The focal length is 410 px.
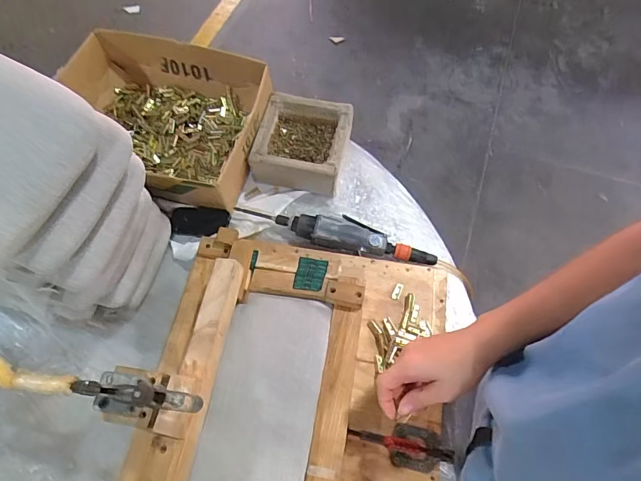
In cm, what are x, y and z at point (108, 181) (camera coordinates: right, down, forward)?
(-24.0, -6.7, 45.2)

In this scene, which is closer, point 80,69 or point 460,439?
point 460,439

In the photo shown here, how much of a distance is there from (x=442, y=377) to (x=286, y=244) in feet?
1.217

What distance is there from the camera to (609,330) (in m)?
0.286

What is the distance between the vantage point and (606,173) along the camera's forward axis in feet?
5.688

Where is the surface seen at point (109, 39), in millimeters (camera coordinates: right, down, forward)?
(-464, -441, 877)

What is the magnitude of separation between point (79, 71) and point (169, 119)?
0.678 ft

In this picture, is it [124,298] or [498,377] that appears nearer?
[498,377]

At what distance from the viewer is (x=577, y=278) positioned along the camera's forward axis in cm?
44.7

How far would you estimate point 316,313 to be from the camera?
0.629 metres

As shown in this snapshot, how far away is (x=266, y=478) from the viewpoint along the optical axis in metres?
0.520

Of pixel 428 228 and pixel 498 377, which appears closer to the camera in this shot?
pixel 498 377

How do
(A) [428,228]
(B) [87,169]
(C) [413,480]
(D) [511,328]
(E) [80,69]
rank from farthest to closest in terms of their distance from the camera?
(E) [80,69] → (A) [428,228] → (C) [413,480] → (D) [511,328] → (B) [87,169]

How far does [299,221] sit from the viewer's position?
71.9 cm

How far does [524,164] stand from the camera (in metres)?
1.752

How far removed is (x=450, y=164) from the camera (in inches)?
68.08

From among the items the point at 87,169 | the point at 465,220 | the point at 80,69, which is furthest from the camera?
the point at 465,220

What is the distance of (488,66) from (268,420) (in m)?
1.912

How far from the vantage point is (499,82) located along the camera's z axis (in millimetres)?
1852

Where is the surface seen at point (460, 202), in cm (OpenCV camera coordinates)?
(56.6, -15.2, 166.8)

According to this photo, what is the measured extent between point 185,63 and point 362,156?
1.417 feet

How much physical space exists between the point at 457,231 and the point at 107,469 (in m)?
1.371

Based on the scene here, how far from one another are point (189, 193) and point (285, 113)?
26.4cm
